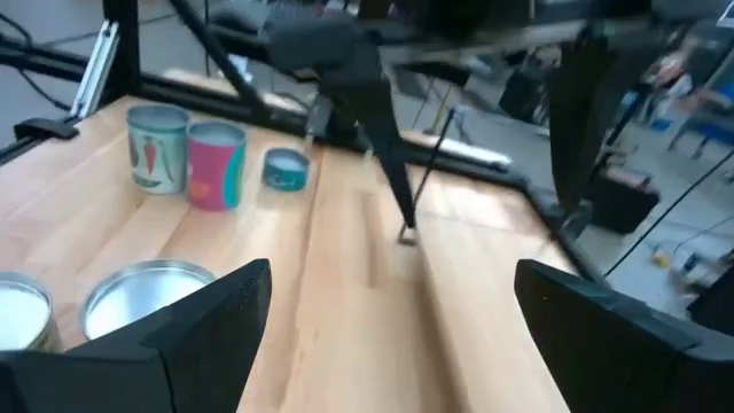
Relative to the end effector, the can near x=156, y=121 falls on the left.
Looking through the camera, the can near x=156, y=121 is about 15.6 inches away.
